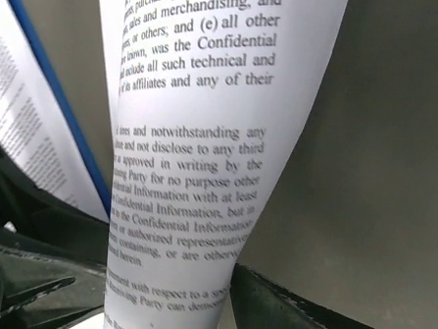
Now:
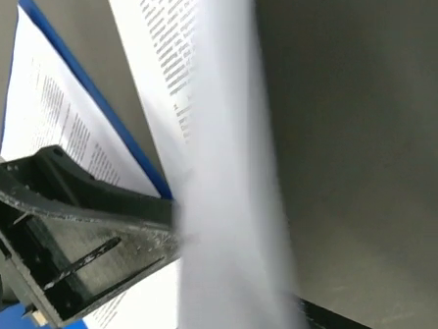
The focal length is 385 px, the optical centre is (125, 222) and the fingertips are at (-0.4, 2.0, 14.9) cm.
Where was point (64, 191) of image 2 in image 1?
[9, 203]
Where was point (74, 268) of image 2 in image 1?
[25, 303]
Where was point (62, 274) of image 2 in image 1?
[11, 307]
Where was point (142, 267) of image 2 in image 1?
[94, 306]
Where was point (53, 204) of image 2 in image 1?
[6, 236]
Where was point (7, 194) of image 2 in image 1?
out of view
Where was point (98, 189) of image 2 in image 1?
[45, 204]
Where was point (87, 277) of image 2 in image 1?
[35, 308]
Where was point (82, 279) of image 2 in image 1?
[30, 310]
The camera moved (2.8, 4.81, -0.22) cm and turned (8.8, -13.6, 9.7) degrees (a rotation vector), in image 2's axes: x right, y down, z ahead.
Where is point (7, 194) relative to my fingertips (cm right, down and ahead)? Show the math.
Same point in image 1: out of view, so can't triangulate
Depth by eye ≈ 19.9 cm
Right of the camera = (x - centre x) * depth / focal length = (7 - 125) * 19.9 / 385 = -6.1 cm
Down from the camera = (y - centre y) * depth / focal length = (194 - 222) * 19.9 / 385 = -1.4 cm
From the fingertips = (right, down, depth) - fingertips = (-6.1, -1.4, 19.9) - (-0.4, 2.0, 14.9) = (-5.7, -3.4, 5.0) cm
Would the fingertips close on that exact spot? no
